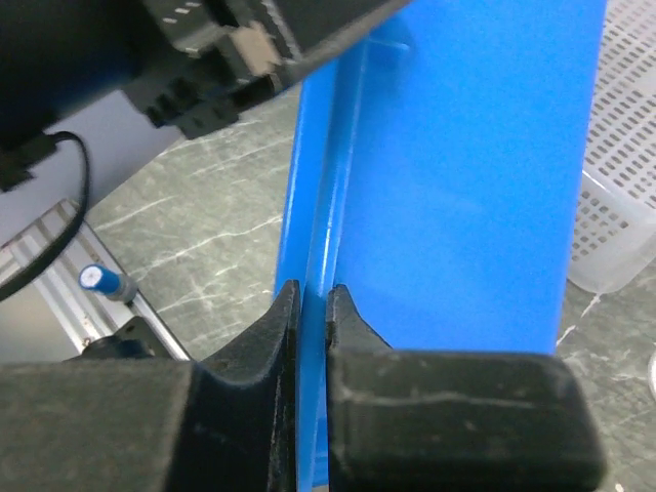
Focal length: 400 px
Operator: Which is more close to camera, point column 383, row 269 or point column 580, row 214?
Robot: point column 383, row 269
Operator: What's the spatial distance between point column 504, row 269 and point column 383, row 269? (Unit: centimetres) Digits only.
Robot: 6.2
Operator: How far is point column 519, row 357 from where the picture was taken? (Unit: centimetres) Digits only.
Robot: 3.6
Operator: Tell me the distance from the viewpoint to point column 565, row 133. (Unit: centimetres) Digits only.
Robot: 19.4
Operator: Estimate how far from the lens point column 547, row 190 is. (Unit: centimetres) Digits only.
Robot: 19.4
